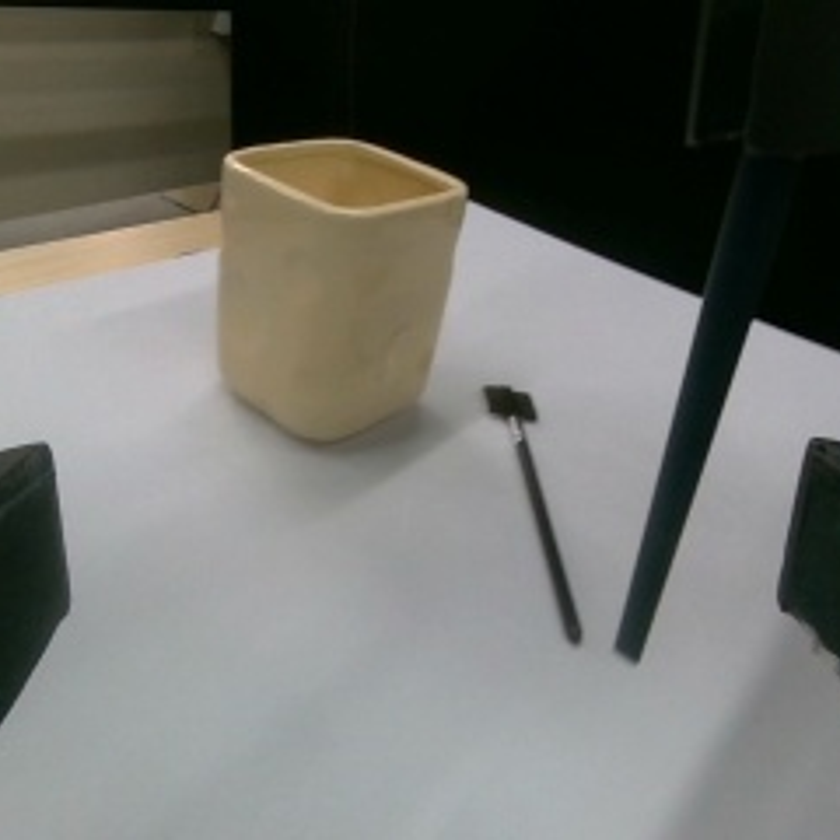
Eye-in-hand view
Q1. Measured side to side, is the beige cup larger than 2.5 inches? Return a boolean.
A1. true

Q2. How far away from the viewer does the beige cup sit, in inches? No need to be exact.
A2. 11

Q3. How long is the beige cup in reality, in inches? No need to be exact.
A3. 5

